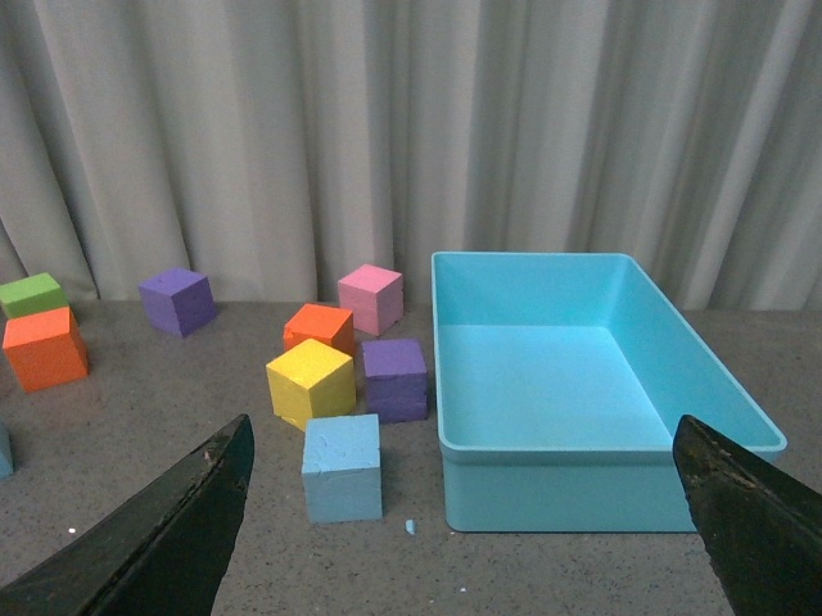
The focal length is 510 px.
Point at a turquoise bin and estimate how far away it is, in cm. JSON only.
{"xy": [572, 371], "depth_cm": 57.9}
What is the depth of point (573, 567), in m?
0.37
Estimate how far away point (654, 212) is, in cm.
66.8
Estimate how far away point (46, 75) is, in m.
0.59
